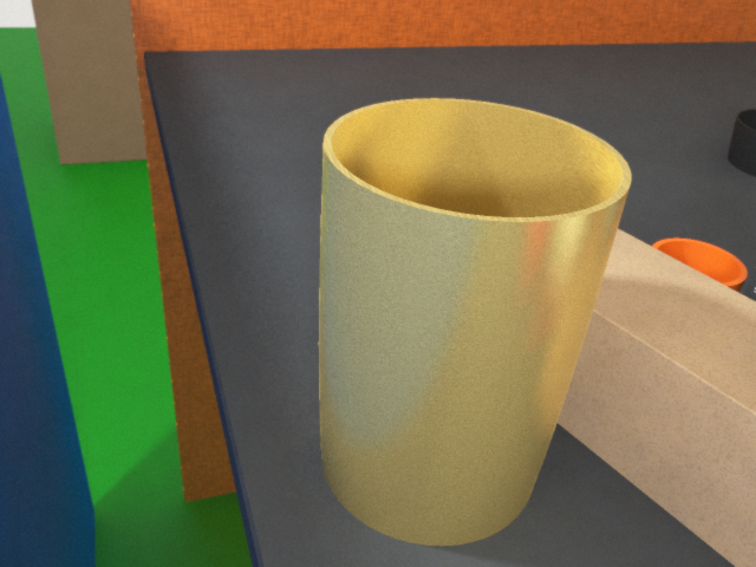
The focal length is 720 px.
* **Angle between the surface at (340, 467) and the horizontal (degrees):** 87 degrees
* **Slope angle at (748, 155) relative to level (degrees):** 83 degrees
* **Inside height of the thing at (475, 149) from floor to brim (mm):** 171mm
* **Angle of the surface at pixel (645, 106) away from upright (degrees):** 90 degrees
